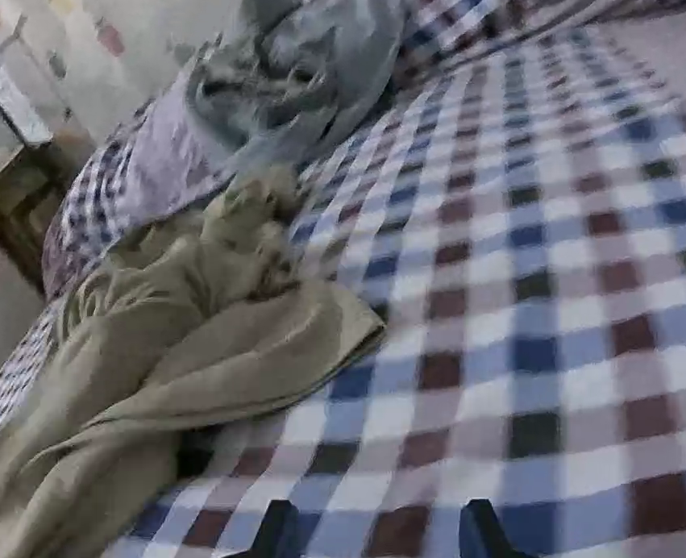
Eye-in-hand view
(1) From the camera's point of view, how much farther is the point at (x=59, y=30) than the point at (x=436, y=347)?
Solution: 102.9 centimetres
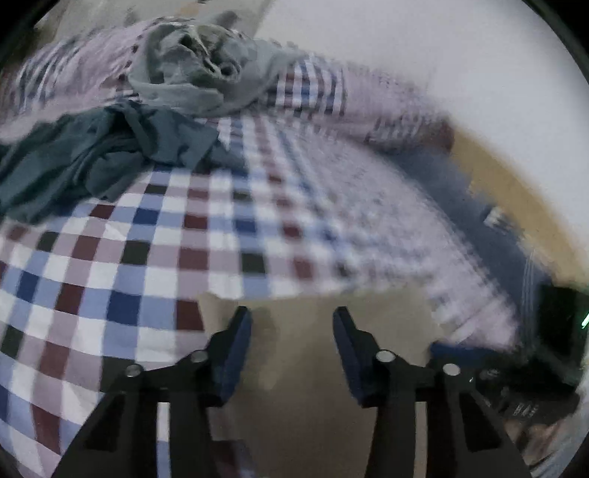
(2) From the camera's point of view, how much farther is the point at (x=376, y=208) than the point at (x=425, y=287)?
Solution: 8.6 centimetres
